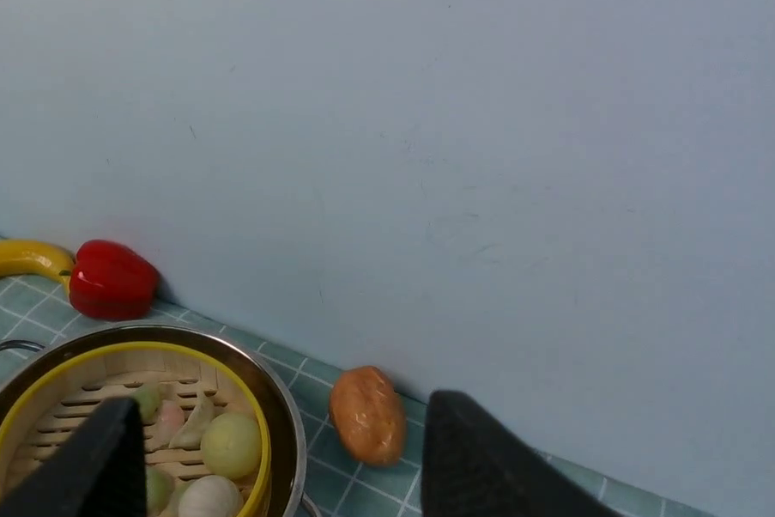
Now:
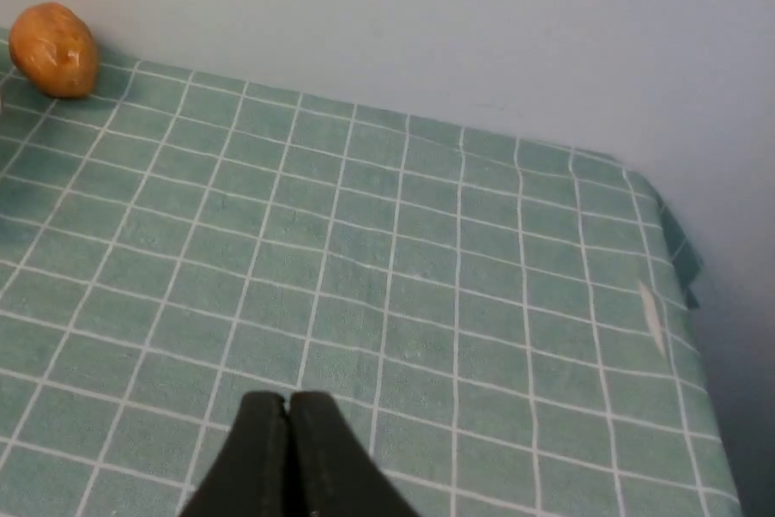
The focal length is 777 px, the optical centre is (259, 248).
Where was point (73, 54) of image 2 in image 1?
[385, 440]
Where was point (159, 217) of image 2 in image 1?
out of view
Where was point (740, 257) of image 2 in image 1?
out of view
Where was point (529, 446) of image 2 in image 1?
out of view
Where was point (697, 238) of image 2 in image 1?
out of view
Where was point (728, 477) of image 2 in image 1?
out of view
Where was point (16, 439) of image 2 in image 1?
out of view
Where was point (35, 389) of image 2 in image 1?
out of view
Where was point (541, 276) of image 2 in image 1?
out of view
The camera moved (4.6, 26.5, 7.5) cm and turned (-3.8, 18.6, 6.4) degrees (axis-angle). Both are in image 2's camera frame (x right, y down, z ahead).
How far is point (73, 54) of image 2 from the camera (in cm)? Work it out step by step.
Same point in image 1: (385, 440)
Lens distortion: small
Without the rotation = (385, 440) rotated by (3.8, -18.6, -6.4) degrees = (149, 384)
Parallax in y = 384 − 54 = 330 px
Pixels from centre = 384 − 248 = 136 px
Depth = (focal length × move down − pixels from centre × move ahead) / parallax = (777 × 26.5 − 136 × 7.5) / 330 = (20590.5 − 1020) / 330 = 19570.5 / 330 = 59.3 cm
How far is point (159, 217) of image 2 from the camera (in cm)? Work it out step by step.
Same point in image 1: out of view, so can't triangulate
Depth ≈ 55.1 cm
